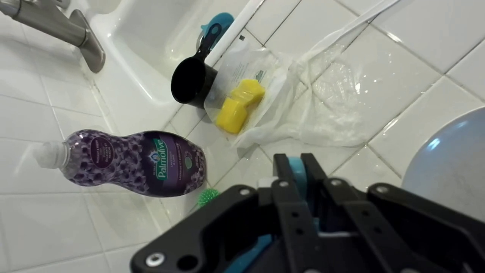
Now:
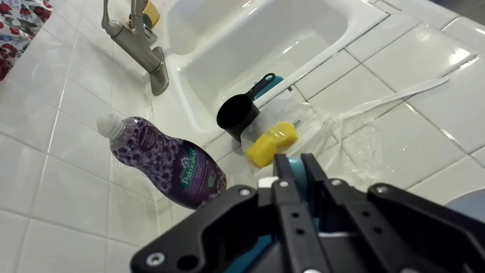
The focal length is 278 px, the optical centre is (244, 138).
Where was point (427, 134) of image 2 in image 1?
[399, 59]
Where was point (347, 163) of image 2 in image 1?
[322, 110]
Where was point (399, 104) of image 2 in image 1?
[364, 29]
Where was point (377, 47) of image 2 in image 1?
out of view
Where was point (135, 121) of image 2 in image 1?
[81, 136]
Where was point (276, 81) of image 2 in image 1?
[224, 29]
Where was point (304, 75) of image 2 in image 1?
[254, 12]
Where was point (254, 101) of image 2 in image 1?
[206, 60]
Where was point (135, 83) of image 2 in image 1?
[67, 63]
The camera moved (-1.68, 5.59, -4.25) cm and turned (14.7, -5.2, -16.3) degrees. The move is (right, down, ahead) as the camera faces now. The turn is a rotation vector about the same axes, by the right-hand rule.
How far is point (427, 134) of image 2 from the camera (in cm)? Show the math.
Same point in image 1: (399, 59)
Lens distortion: small
Corrected for the turn = (399, 59) rotated by (-14.7, 5.2, 16.3) degrees = (437, 181)
Parallax in y = 181 − 134 = 47 px
Pixels from centre = 181 − 138 = 43 px
Depth = (focal length × move down − pixels from centre × move ahead) ÷ parallax = (278 × 5.59 − 43 × (-4.25)) ÷ 47 = (1554.02 − (-182.75)) ÷ 47 = 1736.77 ÷ 47 = 37.0 cm
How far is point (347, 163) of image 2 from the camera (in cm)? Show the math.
Same point in image 1: (322, 110)
Lens distortion: small
Corrected for the turn = (322, 110) rotated by (-14.7, 5.2, 16.3) degrees = (346, 209)
Parallax in y = 209 − 163 = 46 px
Pixels from centre = 209 − 138 = 71 px
Depth = (focal length × move down − pixels from centre × move ahead) ÷ parallax = (278 × 5.59 − 71 × (-4.25)) ÷ 46 = (1554.02 − (-301.75)) ÷ 46 = 1855.77 ÷ 46 = 40.3 cm
